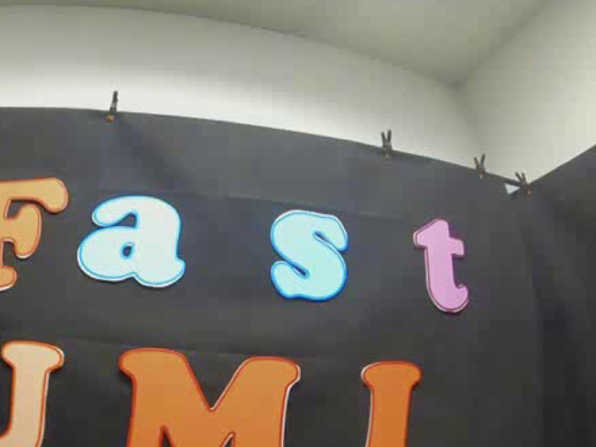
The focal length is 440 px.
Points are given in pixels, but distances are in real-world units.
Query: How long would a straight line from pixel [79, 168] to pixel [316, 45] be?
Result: About 2.907 meters
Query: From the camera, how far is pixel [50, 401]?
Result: About 0.604 meters
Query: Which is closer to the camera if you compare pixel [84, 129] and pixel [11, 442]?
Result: Pixel [11, 442]
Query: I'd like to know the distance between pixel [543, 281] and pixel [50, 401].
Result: About 1.295 meters
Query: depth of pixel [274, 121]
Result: About 2.803 meters
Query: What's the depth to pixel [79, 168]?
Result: About 0.958 meters
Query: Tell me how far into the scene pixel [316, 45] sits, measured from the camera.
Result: About 3.319 meters
